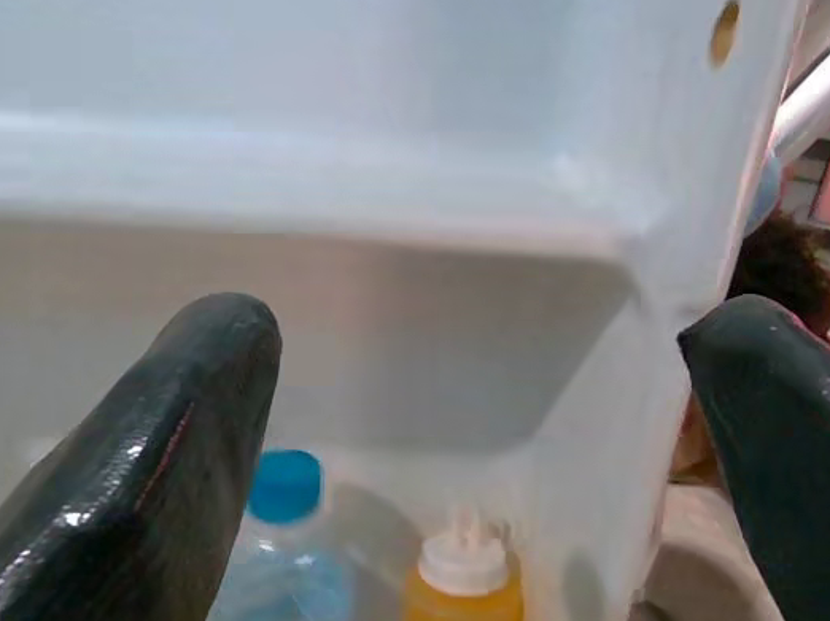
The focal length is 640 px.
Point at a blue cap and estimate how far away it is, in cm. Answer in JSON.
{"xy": [287, 480], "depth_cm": 23.3}
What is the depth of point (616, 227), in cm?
17.9
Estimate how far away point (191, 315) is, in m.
0.085
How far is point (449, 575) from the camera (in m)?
0.248
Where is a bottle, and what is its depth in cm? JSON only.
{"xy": [463, 591], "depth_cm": 24.7}
